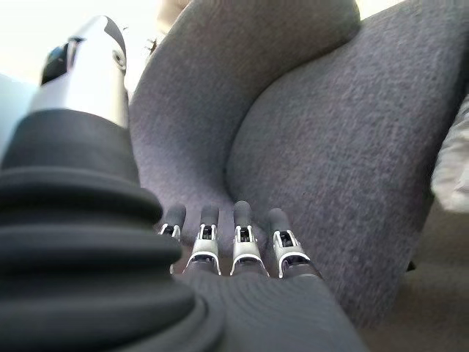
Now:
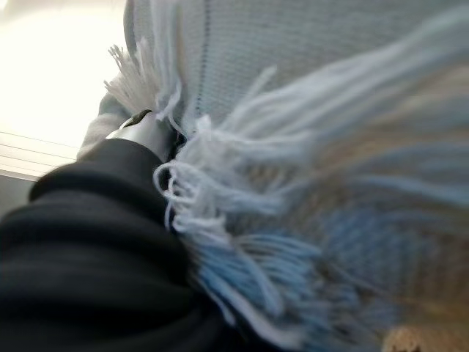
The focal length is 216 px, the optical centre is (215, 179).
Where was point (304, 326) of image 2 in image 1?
out of view
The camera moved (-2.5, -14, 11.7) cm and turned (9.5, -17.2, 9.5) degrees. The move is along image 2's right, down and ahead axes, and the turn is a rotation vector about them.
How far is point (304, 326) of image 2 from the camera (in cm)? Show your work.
Match in image 1: out of view, so can't triangulate
Depth by eye ≈ 5.5 cm
